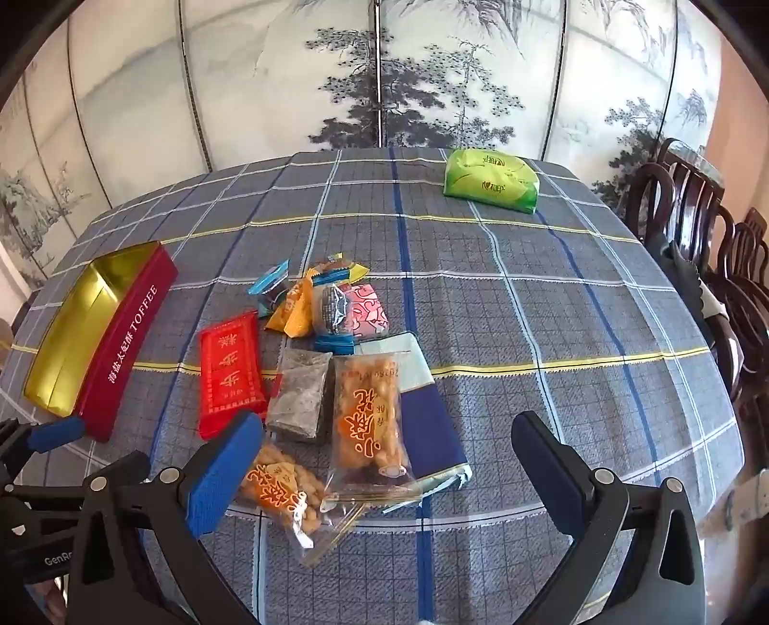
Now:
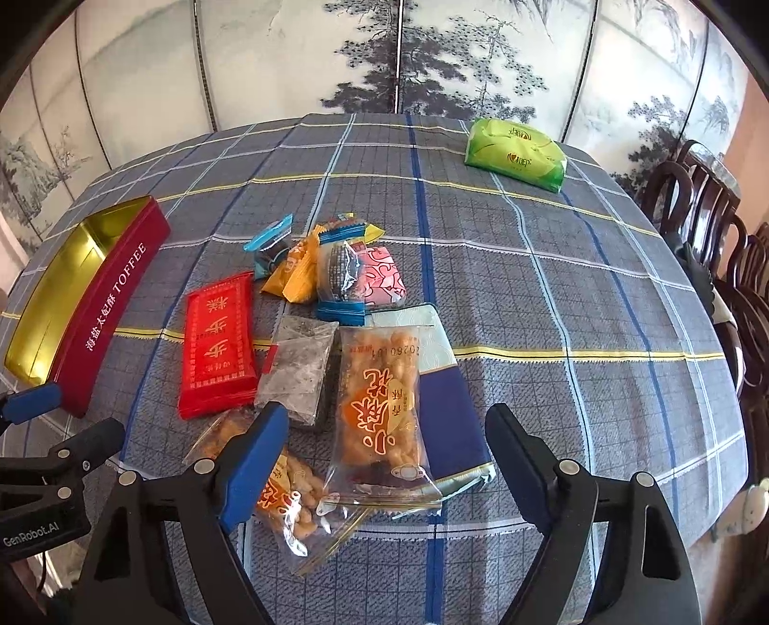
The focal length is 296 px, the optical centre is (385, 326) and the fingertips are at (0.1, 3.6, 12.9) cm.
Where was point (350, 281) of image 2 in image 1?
[340, 317]
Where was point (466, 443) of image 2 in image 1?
[443, 447]
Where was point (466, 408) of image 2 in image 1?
[443, 418]
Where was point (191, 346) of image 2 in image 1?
[207, 378]
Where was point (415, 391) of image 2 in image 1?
[396, 405]
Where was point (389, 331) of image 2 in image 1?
[373, 357]
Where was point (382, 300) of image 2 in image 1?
[368, 332]
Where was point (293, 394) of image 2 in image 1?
[297, 413]
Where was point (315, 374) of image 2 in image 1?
[314, 396]
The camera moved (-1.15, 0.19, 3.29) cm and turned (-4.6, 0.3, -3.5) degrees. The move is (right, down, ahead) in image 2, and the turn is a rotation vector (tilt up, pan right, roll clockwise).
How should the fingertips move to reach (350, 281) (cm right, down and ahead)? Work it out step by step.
Match in image 1: (340, 317)
Lens distortion: too large to triangulate
Depth ≈ 17.4 cm
Right of the camera = (x - centre x) * depth / focal length = (350 - 385) * 17.4 / 296 = -2.1 cm
Down from the camera = (y - centre y) * depth / focal length = (281 - 326) * 17.4 / 296 = -2.6 cm
Offset = (right, down, depth) - fingertips = (-2.1, -2.6, 17.4) - (0.1, 3.6, 12.9) = (-2.2, -6.2, 4.5) cm
Between the fingers? no
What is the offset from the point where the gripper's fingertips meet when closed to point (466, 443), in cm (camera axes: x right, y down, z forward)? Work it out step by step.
Match in image 1: (443, 447)
Lens distortion: too large to triangulate
Depth ≈ 14.0 cm
Right of the camera ≈ 4.2 cm
Down from the camera ≈ 6.0 cm
Offset = (right, down, depth) - fingertips = (4.2, 6.0, 14.0) - (0.1, 3.6, 12.9) = (4.1, 2.4, 1.1) cm
Between the fingers? no
